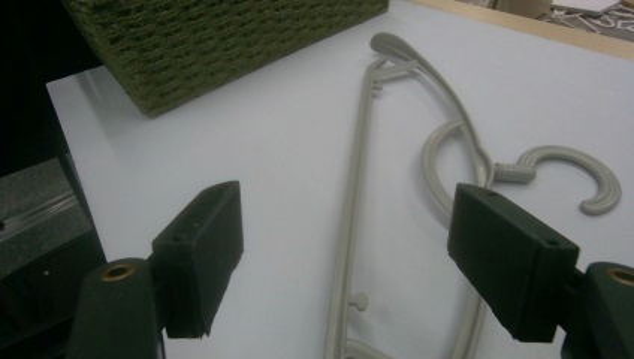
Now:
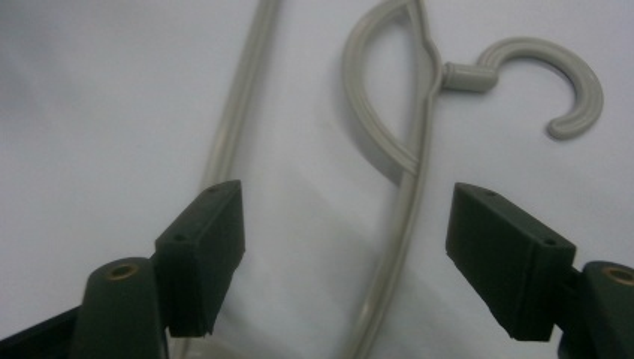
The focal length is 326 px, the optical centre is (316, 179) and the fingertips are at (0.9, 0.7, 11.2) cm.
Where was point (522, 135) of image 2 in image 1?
[562, 212]
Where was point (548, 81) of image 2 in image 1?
[575, 175]
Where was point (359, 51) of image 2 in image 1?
[432, 156]
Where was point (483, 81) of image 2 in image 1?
[525, 175]
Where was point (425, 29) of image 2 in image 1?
[476, 141]
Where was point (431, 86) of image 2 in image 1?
[487, 178]
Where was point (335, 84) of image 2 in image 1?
[416, 177]
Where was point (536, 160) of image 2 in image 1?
[575, 229]
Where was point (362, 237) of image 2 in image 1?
[451, 283]
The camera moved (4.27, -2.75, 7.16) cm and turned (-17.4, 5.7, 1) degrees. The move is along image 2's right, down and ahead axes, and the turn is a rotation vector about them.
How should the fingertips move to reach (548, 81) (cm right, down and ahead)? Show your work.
Same point in image 1: (575, 175)
Lens distortion: small, but there's too little parallax to triangulate reliably
Estimated depth ≈ 17.7 cm
Right of the camera = (x - centre x) × depth / focal length = (548 - 316) × 17.7 / 326 = 12.6 cm
Down from the camera = (y - centre y) × depth / focal length = (81 - 179) × 17.7 / 326 = -5.3 cm
From the fingertips = (right, down, depth) - fingertips = (12.6, -5.3, 17.7) - (0.9, 0.7, 11.2) = (11.7, -6.0, 6.5) cm
Between the fingers? no
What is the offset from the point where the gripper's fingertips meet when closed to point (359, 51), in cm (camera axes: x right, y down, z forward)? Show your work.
Same point in image 1: (432, 156)
Lens distortion: small
Corrected for the turn = (432, 156) rotated by (17.4, -5.7, -1) degrees = (402, 51)
Disparity in x = 402 - 359 = 43 px
Pixels from centre = 402 - 316 = 86 px
Depth = (focal length × move right - pixels from centre × move ahead) / disparity = (326 × 4.27 - 86 × 7.16) / 43 = (1392.02 - 615.76) / 43 = 776.26 / 43 = 18.1 cm
Right of the camera = (x - centre x) × depth / focal length = (359 - 316) × 18.1 / 326 = 2.4 cm
Down from the camera = (y - centre y) × depth / focal length = (51 - 179) × 18.1 / 326 = -7.1 cm
From the fingertips = (right, down, depth) - fingertips = (2.4, -7.1, 18.1) - (0.9, 0.7, 11.2) = (1.5, -7.8, 6.9) cm
Between the fingers? no
